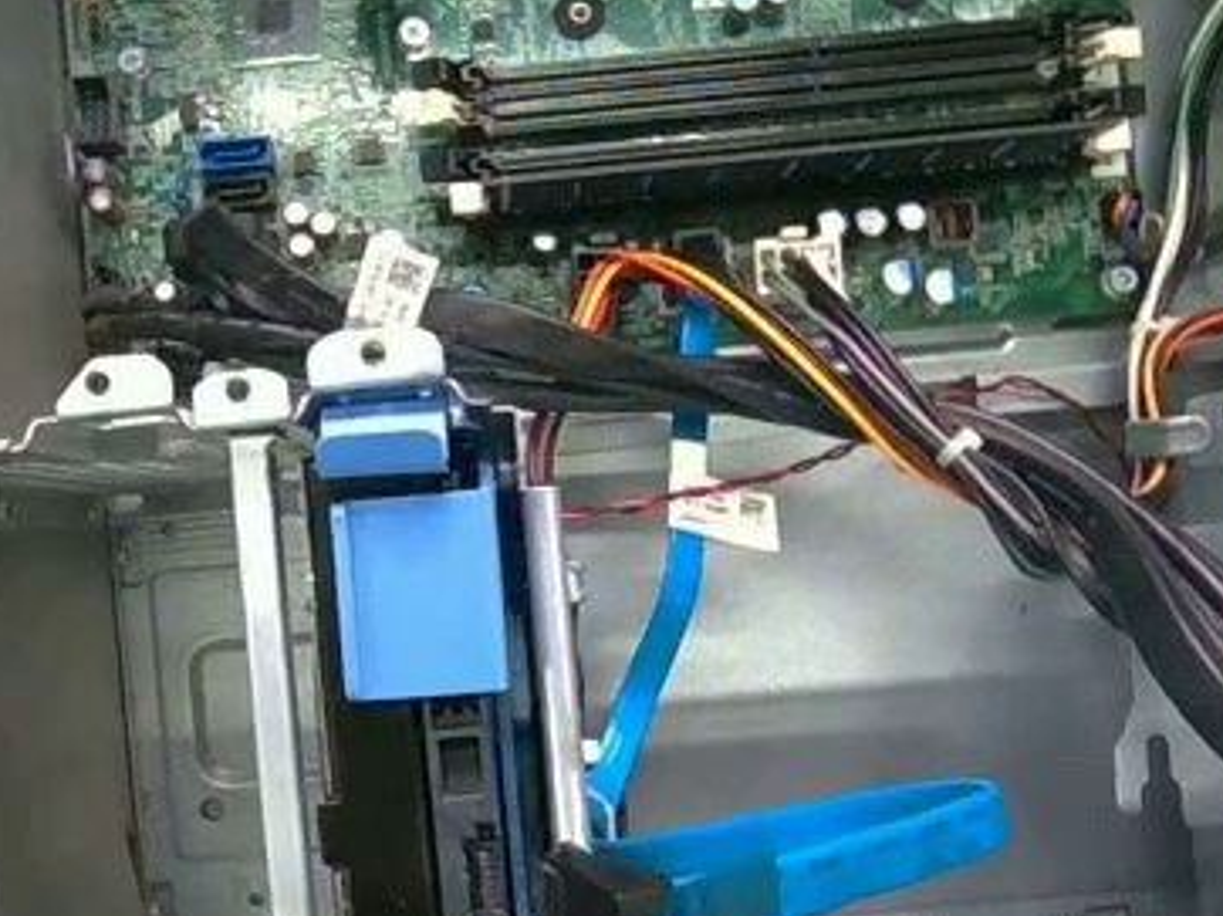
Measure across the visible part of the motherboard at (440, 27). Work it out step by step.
Real size: about 24.0 cm
Opposite edges: (69, 27), (1130, 27)
Size in the image = 1130 - 69 = 1061 px
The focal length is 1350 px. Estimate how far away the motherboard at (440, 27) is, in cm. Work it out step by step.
Distance from the camera = focal length * real size / size in the image = 1350 * 24.0 / 1061 = 30.5 cm
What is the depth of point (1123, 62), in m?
0.29
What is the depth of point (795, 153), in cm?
29.0
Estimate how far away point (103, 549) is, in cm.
32.0
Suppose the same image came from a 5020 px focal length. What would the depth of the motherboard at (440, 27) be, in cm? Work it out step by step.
Distance from the camera = focal length * real size / size in the image = 5020 * 24.0 / 1061 = 113.6 cm
